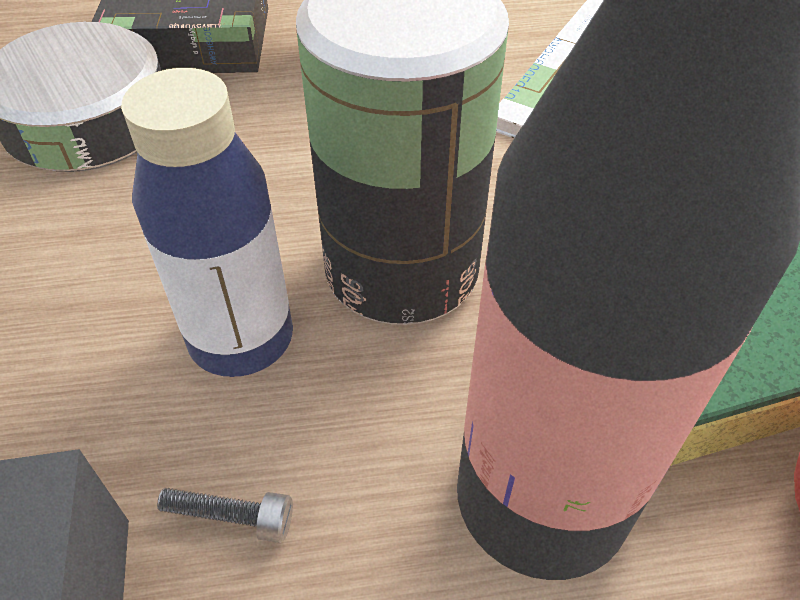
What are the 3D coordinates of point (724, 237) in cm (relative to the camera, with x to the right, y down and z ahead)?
(5.4, -1.0, 12.5)

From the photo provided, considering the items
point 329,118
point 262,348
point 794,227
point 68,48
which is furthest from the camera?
point 68,48

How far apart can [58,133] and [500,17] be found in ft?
0.721

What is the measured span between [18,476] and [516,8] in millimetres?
386

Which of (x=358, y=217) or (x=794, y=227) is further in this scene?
(x=358, y=217)

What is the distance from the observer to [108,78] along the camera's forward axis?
35.4 cm

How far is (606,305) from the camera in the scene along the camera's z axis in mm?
135

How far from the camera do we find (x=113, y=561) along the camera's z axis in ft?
0.753

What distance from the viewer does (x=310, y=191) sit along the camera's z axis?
13.97 inches

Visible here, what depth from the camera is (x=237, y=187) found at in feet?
0.748

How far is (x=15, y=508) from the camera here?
0.201 metres

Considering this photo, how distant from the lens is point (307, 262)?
0.326 metres

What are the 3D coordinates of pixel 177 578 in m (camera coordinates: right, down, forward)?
(-0.071, 0.089, 0.238)

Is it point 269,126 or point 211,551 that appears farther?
point 269,126

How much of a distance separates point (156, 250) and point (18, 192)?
0.158 metres

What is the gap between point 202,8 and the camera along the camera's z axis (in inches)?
15.97

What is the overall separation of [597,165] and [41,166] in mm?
313
